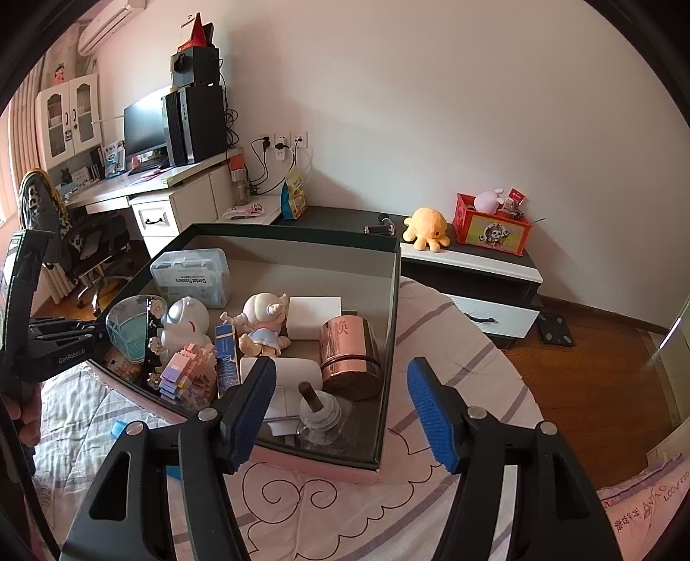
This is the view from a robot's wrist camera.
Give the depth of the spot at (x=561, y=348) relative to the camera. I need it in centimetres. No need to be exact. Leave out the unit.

106

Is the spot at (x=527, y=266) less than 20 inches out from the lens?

no

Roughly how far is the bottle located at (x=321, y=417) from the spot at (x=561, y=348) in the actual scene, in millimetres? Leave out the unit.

1546

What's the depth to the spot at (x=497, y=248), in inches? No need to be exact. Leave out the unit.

39

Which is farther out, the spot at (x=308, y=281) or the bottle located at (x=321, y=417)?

spot at (x=308, y=281)

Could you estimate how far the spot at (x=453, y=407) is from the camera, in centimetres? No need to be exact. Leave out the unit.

8

